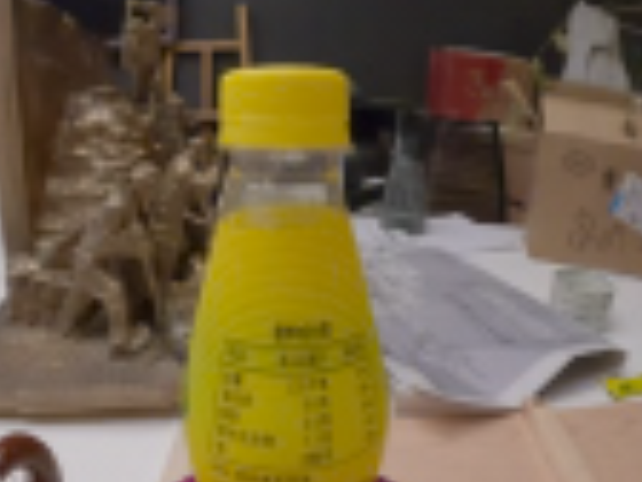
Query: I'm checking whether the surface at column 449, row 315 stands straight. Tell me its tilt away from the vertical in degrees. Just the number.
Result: 90
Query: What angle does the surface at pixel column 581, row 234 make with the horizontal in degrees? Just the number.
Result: 90
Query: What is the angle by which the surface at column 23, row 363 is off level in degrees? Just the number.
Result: 2
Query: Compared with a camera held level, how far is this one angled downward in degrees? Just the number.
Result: 19
